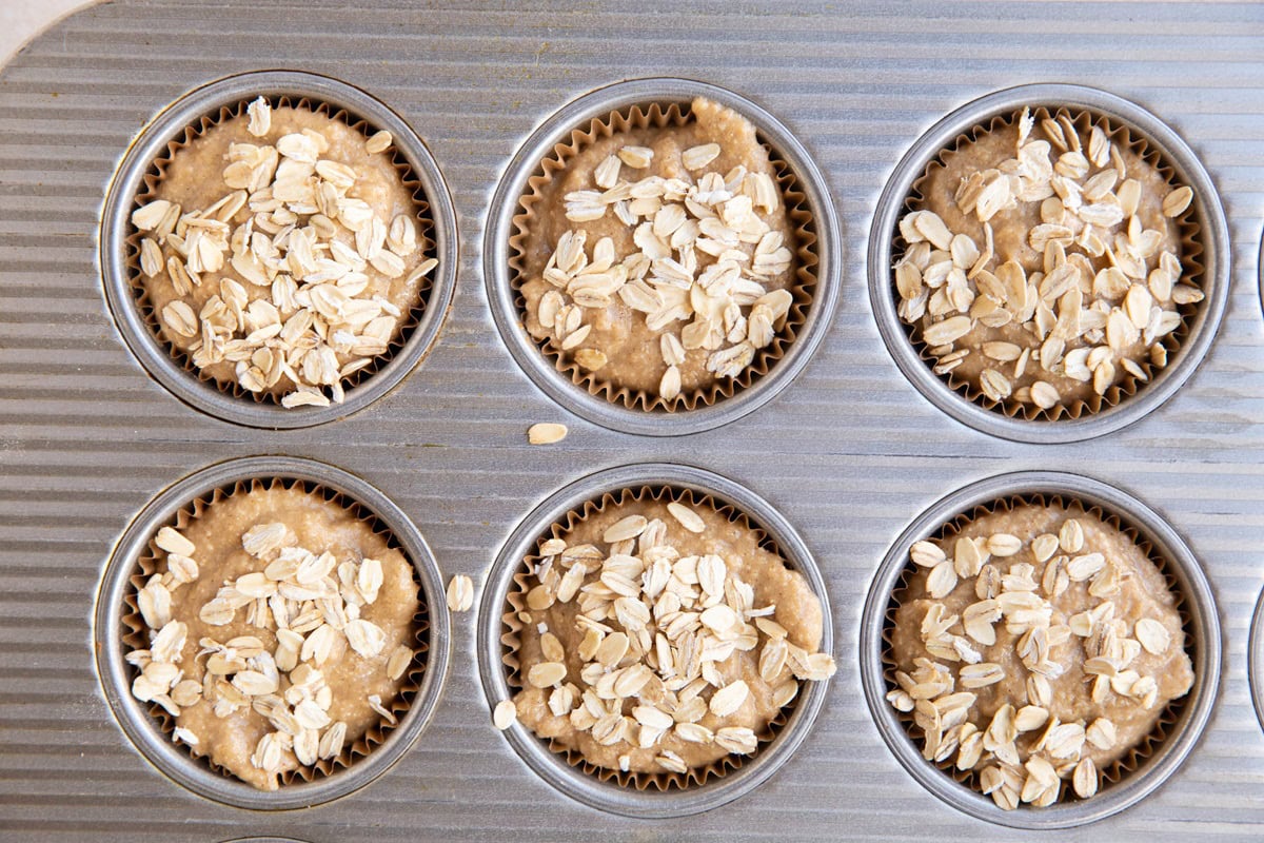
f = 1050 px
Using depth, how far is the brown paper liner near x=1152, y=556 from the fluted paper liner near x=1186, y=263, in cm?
6.3 cm

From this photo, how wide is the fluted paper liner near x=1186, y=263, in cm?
6.7 cm

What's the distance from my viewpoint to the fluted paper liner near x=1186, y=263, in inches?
8.8 in

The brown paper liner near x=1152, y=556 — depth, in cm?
22.4 cm

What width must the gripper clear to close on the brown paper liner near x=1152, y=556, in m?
0.065 m

